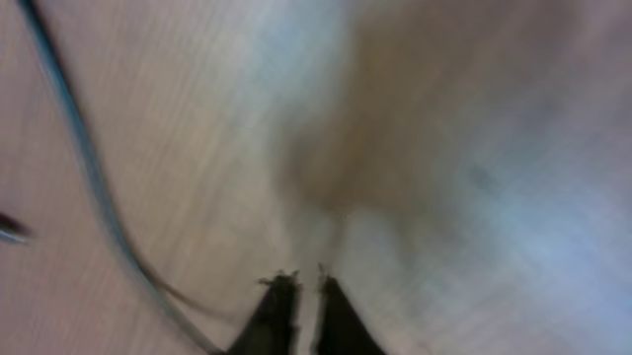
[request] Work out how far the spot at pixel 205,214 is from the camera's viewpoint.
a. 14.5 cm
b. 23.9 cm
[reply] a
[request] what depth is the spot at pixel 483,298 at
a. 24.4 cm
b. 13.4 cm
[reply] b
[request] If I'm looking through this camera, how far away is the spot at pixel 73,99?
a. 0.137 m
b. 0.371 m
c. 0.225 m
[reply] a
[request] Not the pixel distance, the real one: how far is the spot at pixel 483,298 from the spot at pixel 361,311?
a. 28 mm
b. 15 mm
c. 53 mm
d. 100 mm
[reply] c
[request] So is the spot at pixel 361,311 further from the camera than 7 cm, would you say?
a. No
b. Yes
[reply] b
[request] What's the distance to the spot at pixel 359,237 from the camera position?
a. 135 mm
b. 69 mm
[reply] a
